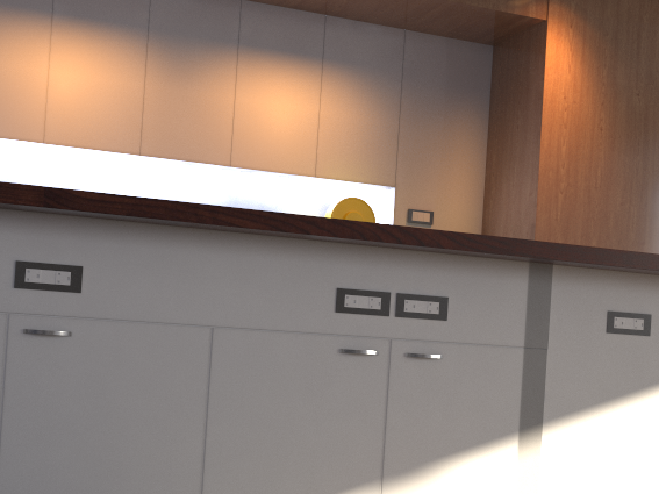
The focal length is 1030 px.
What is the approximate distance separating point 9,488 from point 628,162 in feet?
14.0

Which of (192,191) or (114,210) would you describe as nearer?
(114,210)

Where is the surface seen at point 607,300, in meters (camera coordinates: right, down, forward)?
(0.84, 0.16, 3.15)

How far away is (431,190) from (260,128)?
1068mm

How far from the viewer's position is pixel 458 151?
603 centimetres

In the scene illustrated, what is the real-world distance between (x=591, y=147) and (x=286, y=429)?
138 inches

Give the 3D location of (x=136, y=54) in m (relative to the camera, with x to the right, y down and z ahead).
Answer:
(-0.99, -0.99, 5.36)

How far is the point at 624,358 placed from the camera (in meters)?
3.16

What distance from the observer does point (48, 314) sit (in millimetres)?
2525

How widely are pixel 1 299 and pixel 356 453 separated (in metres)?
1.03

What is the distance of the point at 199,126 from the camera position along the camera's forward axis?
5460mm

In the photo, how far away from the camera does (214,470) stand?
2.66 meters

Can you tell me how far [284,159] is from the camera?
5.63 metres

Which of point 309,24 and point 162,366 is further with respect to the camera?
point 309,24

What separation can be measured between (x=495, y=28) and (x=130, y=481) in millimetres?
3999

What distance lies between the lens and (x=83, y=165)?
545 cm

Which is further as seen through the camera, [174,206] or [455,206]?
[455,206]

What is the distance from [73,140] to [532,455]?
3.11 metres

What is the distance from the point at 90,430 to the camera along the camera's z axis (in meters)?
2.54

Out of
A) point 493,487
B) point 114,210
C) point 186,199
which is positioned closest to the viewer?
point 114,210

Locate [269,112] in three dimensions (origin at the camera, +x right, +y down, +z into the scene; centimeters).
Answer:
(-33, -72, 561)

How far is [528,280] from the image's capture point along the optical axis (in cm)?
305

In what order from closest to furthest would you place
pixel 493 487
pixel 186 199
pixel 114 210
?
pixel 114 210 < pixel 493 487 < pixel 186 199
